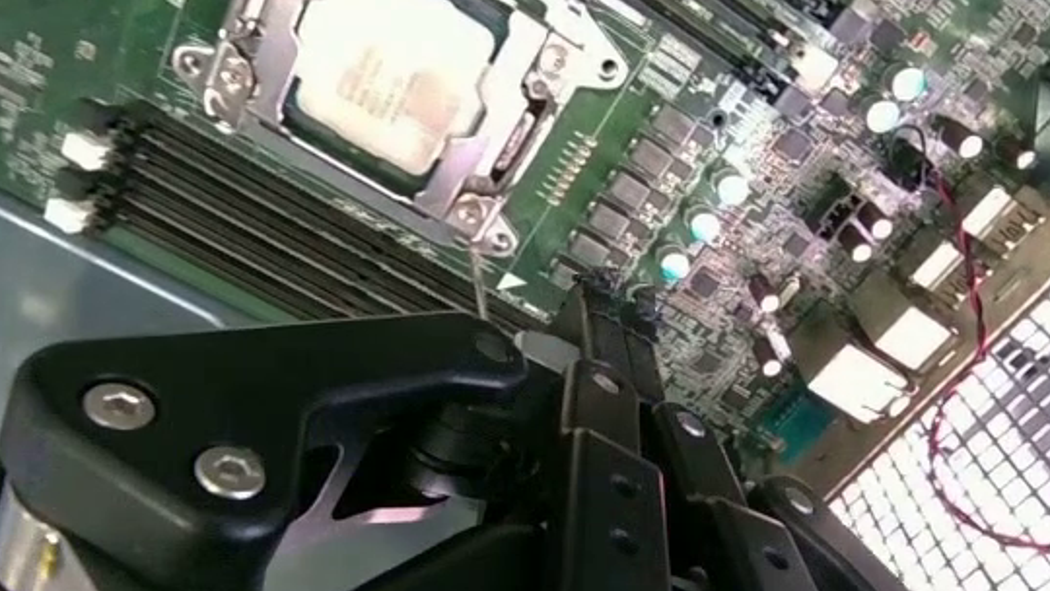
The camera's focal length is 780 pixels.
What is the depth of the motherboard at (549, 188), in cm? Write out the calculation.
Physical size ≈ 28.5 cm
Edge pixels: (0, 188), (1027, 188)
Size in the image = 1027 − 0 = 1027 px
Distance = focal length × physical size / size in the image = 780 × 28.5 / 1027 = 21.6 cm
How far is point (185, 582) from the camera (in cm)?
6.9
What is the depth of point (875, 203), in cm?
21.4
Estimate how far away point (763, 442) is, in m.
0.255
